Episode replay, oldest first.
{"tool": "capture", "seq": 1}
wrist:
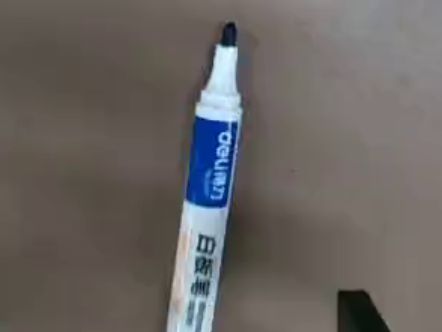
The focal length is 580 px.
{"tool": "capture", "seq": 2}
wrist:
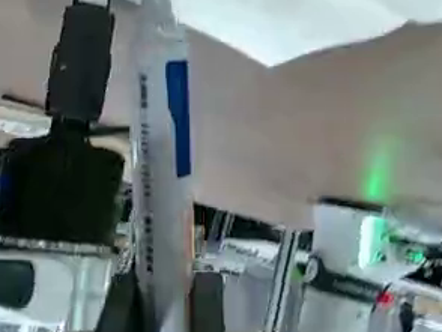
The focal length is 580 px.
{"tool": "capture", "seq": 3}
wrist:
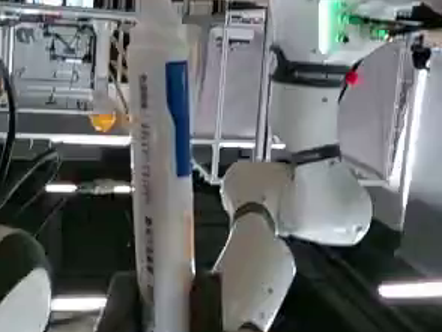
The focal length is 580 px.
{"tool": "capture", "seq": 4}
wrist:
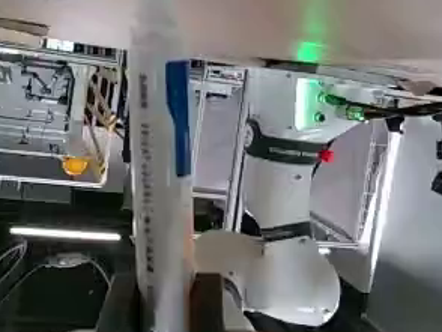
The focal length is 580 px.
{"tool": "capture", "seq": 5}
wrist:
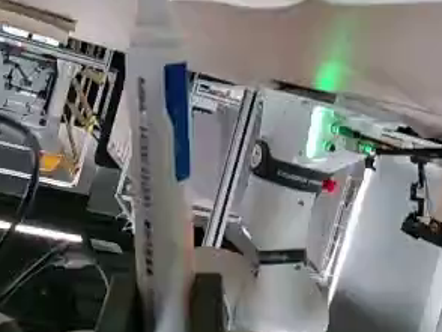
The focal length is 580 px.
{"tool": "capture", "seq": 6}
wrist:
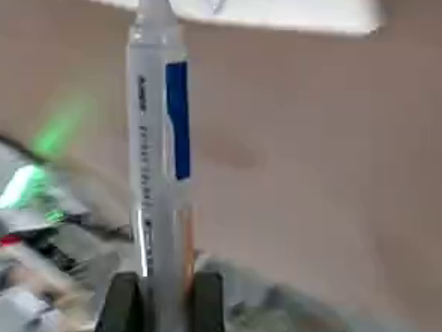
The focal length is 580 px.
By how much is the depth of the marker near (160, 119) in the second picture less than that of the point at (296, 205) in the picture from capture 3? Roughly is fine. 75 cm.
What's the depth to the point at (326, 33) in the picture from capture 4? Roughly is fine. About 37 cm.
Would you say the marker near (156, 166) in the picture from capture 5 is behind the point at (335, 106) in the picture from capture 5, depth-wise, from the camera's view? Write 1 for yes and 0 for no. 0
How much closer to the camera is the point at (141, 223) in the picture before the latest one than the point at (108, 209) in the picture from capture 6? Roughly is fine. 89 cm.
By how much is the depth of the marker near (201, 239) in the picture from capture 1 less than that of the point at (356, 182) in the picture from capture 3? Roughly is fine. 71 cm.
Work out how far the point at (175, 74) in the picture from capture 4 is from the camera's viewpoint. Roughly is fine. About 13 cm.
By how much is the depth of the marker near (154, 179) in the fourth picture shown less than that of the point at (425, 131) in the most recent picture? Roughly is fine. 25 cm.
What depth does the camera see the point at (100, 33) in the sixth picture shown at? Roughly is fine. About 49 cm.
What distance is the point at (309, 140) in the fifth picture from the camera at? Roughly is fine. About 85 cm.
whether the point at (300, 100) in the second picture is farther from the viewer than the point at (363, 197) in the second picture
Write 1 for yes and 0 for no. 0
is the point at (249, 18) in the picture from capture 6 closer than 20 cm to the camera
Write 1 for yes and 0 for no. 0
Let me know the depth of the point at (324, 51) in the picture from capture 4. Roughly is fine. About 51 cm.
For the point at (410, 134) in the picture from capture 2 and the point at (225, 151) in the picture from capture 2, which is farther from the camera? The point at (225, 151) in the picture from capture 2.
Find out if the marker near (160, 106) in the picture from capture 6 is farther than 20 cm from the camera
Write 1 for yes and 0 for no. 0
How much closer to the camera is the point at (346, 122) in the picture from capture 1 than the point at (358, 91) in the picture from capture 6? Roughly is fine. 19 cm.
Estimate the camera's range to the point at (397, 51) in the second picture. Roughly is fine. About 38 cm.
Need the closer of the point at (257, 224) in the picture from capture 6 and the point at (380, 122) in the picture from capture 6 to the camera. The point at (380, 122) in the picture from capture 6.
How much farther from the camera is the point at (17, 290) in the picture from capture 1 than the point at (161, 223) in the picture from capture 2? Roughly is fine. 7 cm.
